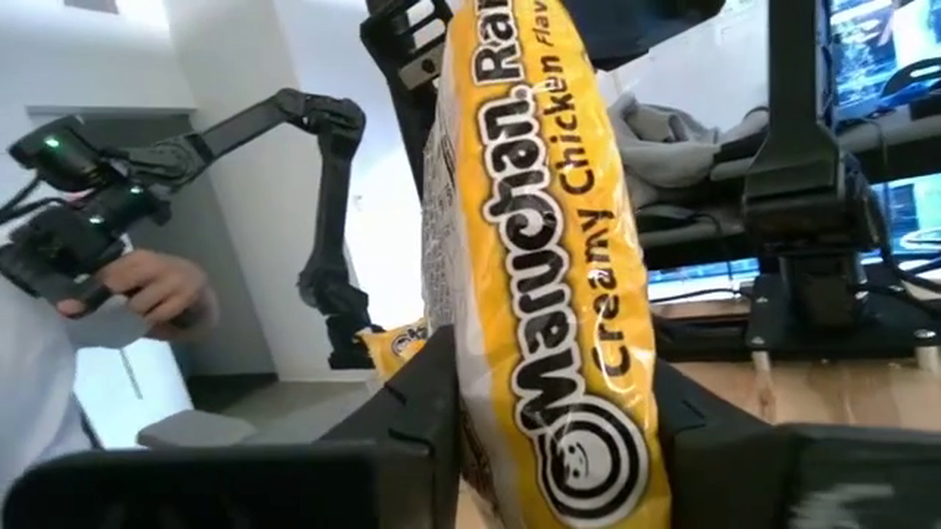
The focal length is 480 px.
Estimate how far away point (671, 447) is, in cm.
6.5
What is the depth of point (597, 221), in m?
0.080
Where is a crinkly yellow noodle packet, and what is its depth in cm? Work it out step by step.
Location: (544, 252)
Opposite edges: (465, 275), (642, 256)
Apparent size = sqrt((642 - 465)^2 + (275 - 256)^2) = 178 px
Physical size: about 3.0 cm
Distance = focal length * physical size / apparent size = 480 * 3.0 / 178 = 8.1 cm
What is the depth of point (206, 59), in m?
3.339
